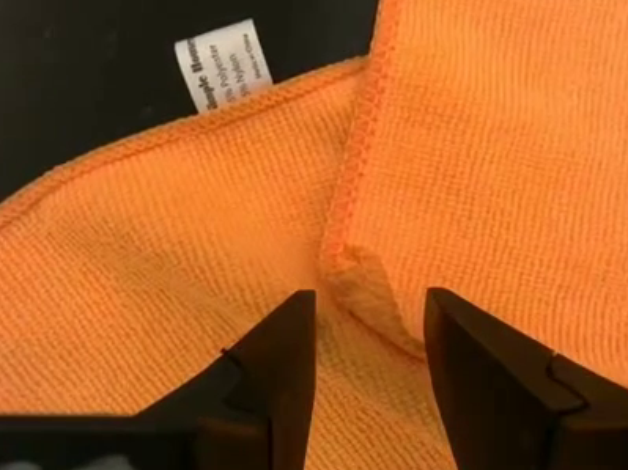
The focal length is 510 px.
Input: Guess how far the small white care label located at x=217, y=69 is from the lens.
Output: ~129 mm
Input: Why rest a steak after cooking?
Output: To help it keep its juices.
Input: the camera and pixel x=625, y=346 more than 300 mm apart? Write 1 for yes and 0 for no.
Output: 0
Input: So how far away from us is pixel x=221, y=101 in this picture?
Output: ~129 mm
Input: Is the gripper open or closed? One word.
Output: Open
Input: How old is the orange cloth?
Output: Can't tell from the photo.
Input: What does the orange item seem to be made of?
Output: It seems to be made of soft, ribbed synthetic fabric.
